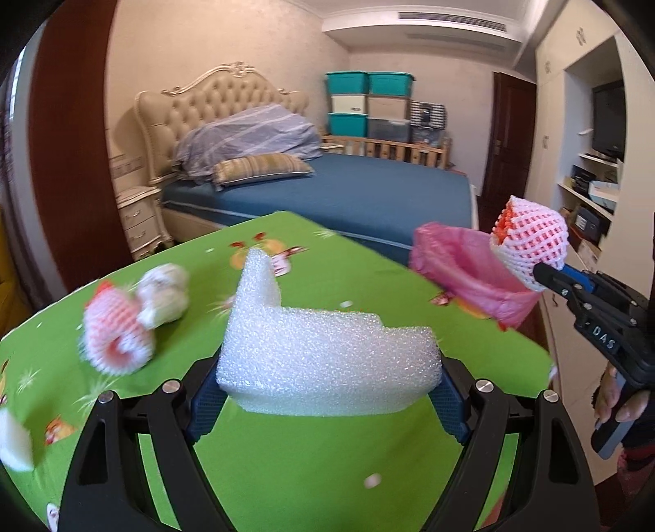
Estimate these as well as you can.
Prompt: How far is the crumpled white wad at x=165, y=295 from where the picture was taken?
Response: 23.2 cm

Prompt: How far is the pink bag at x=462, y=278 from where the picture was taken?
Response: 31.4 cm

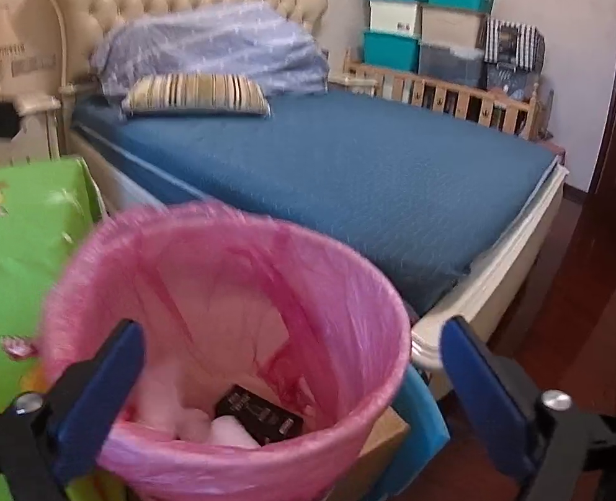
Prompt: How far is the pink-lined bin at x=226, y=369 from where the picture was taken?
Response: 38.1 cm

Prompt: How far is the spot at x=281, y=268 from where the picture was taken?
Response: 33.6 cm

